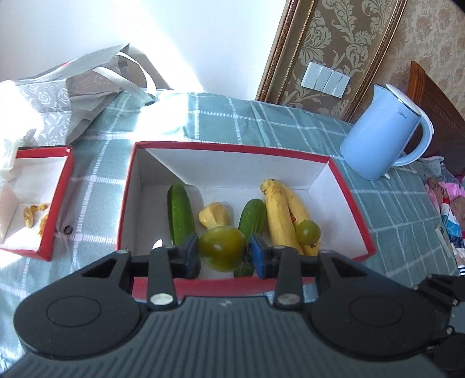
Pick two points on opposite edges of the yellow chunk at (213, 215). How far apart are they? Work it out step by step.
Actual size ≈ 4.5 cm
Opposite edges: (198, 218), (229, 212)
Apparent size = √((229 − 198)² + (218 − 212)²) = 32 px
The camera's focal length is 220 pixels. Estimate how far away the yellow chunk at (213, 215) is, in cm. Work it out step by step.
Depth = focal length × actual size ÷ apparent size = 220 × 4.5 ÷ 32 = 30.9 cm
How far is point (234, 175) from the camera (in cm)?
34.1
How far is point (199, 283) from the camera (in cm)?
17.1
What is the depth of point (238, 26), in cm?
51.9
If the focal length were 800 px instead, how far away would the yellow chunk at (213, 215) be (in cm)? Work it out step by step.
Depth = focal length × actual size ÷ apparent size = 800 × 4.5 ÷ 32 = 112.5 cm
